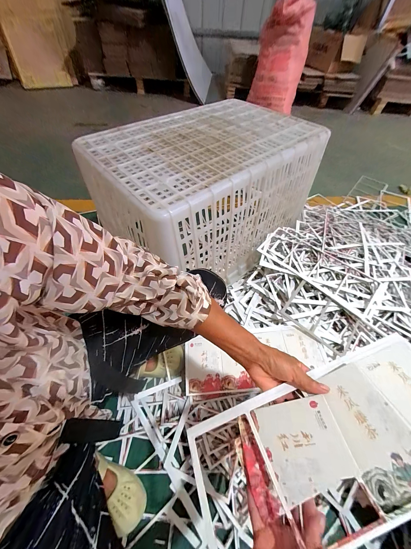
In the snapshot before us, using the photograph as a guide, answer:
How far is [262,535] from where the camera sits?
24.3 cm

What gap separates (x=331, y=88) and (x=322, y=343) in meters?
2.620

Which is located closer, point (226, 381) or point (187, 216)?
point (187, 216)

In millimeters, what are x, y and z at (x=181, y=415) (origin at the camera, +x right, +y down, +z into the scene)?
(-63, 375, 525)

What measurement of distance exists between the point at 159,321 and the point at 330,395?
28.2 centimetres

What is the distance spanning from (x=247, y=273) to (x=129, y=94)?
223.6 centimetres

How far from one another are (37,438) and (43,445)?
0.048 m

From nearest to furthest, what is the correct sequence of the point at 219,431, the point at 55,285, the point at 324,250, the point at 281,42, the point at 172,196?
the point at 55,285, the point at 172,196, the point at 219,431, the point at 324,250, the point at 281,42

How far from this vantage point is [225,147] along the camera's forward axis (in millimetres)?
556

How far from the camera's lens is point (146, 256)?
0.290 metres

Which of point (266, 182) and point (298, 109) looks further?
point (298, 109)

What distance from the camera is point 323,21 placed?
1631 millimetres

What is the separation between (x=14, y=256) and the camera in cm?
16.9

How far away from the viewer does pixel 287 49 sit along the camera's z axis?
1.346m

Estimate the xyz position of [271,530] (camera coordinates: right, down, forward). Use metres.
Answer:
(0.084, 0.324, 0.249)

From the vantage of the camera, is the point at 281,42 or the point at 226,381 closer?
the point at 226,381

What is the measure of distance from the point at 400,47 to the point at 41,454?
9.800 feet

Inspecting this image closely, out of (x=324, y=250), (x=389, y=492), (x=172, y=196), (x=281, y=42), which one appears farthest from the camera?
(x=281, y=42)

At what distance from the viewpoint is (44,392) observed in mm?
215

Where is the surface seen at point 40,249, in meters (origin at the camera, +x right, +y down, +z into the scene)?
(-0.153, -0.023, 0.183)

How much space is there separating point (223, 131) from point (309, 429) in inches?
29.63

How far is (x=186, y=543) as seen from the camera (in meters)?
0.441

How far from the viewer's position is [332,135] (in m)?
2.031
